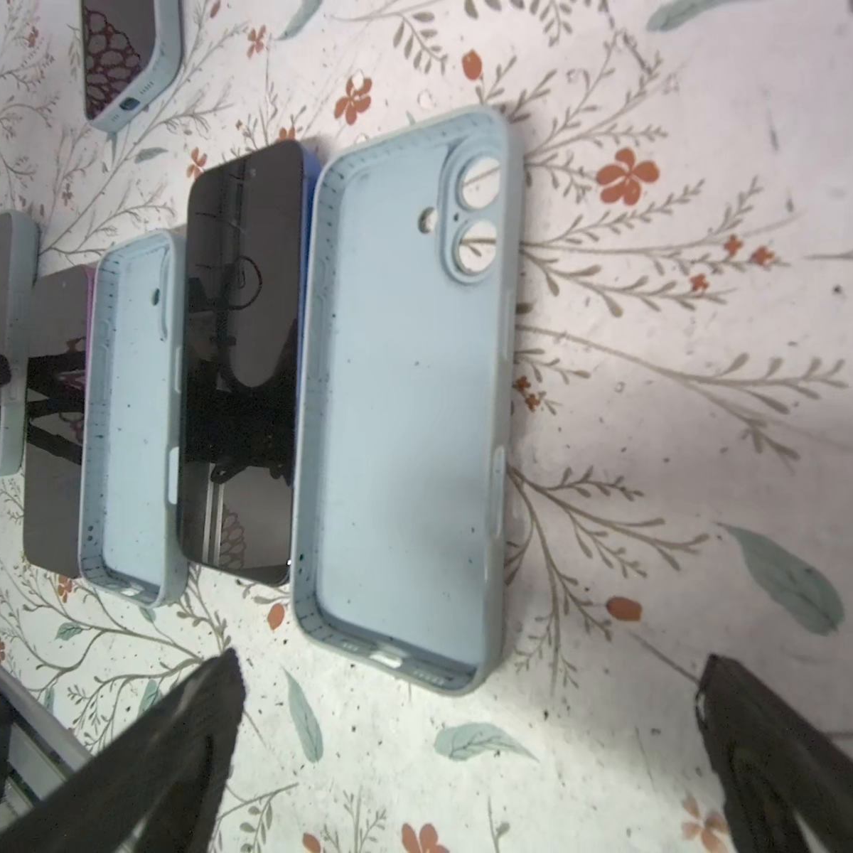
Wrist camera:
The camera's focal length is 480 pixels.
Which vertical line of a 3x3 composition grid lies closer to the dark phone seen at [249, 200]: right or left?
Left.

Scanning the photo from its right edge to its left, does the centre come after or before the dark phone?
Before.

